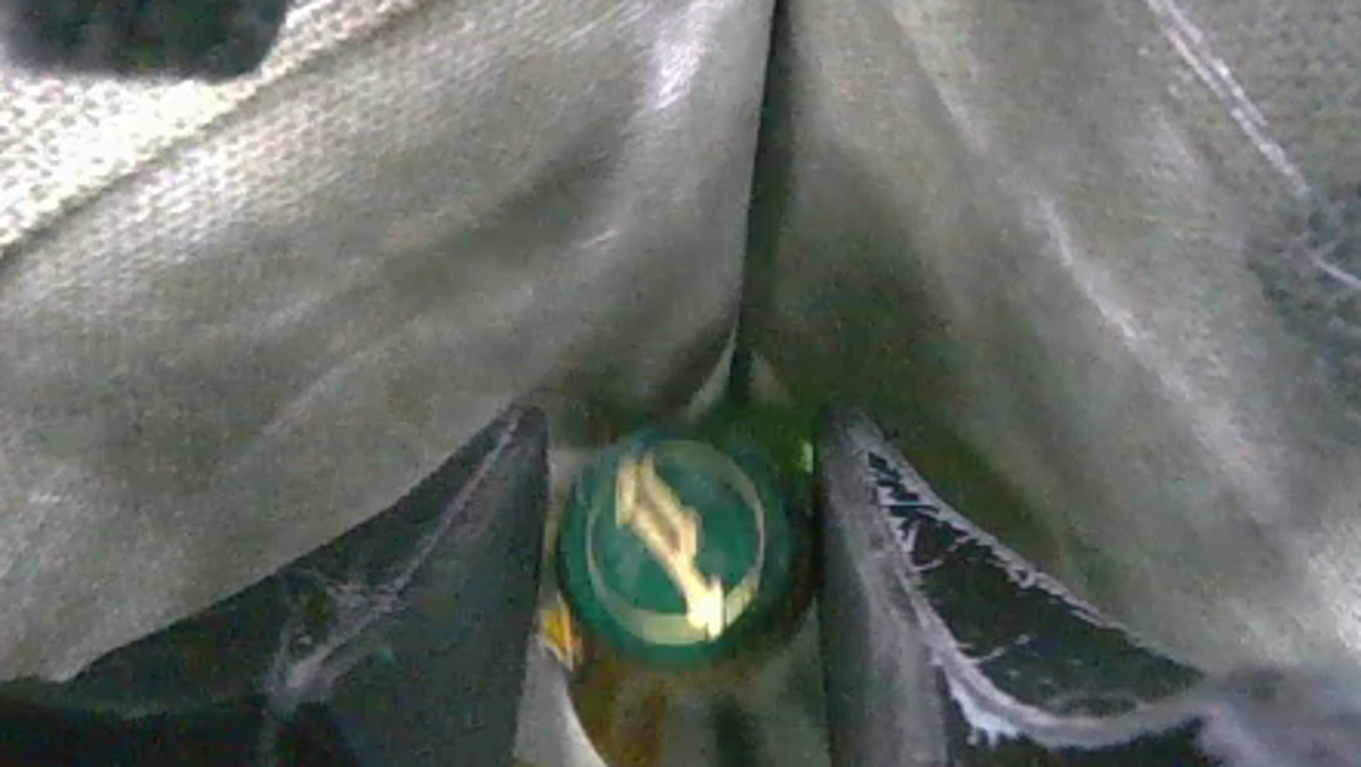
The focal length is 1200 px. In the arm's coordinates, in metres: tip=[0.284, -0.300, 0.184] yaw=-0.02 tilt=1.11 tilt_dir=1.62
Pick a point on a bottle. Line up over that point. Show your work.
Bottle: at (685, 642)
Where the gripper would land: (679, 439)
Gap right in the image ≈ 0.002 m
Gap up in the image ≈ -0.023 m
Image right, in the arm's axes = (cos(yaw), sin(yaw)) = (cos(-0.02), sin(-0.02)) = (1.000, -0.020)
Image up, in the arm's axes = (-sin(yaw), cos(yaw)) = (0.020, 1.000)
Move = gap right * image right + gap up * image up = 0.002 * (1.000, -0.020) + (-0.023) * (0.020, 1.000) = (0.002, -0.023) m
New position = tip + move = (0.284, -0.300) + (0.002, -0.023) = (0.286, -0.323) m
Distance to move = sqrt(0.002^2 + (-0.023)^2) = 0.023 m
Lined up before moving (within 0.02 m)? 0.023 >= 0.02, so no
